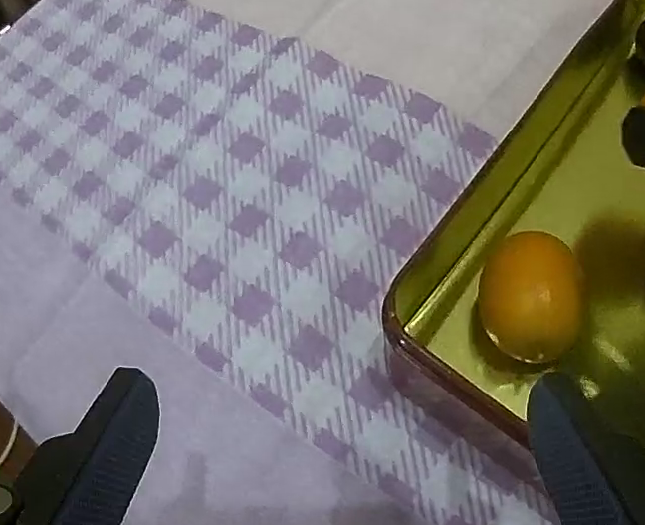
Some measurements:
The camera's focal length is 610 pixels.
What distance separates the point at x=515, y=39 from the camera?
(A) 10 in
(B) 7 in
A
What distance separates the point at x=94, y=323 from the camera?
(A) 2 in
(B) 3 in
(C) 9 in
(D) 5 in
C
What distance separates the point at x=420, y=398 from the camera?
(A) 4 in
(B) 8 in
B
What distance separates the point at x=409, y=461 from the camera?
(A) 3 in
(B) 7 in
(C) 5 in
(D) 2 in
B
What distance separates the point at x=505, y=55 from the camera?
(A) 10 in
(B) 18 in
A
What distance separates the point at x=422, y=455 from the camera?
(A) 13 in
(B) 7 in
B
Quick one: depth of the point at x=360, y=485?
(A) 15 in
(B) 7 in
B
